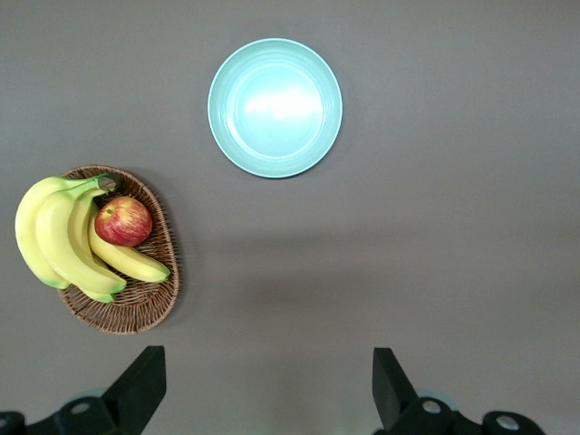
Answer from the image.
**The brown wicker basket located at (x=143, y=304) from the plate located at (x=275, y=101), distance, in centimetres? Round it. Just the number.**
39

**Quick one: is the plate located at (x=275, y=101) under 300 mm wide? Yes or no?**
Yes

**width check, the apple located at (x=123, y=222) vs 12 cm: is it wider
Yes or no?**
No

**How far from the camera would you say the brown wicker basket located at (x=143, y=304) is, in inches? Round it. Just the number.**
23

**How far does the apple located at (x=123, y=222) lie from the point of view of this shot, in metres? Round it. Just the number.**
0.51

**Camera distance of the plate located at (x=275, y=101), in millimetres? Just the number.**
528

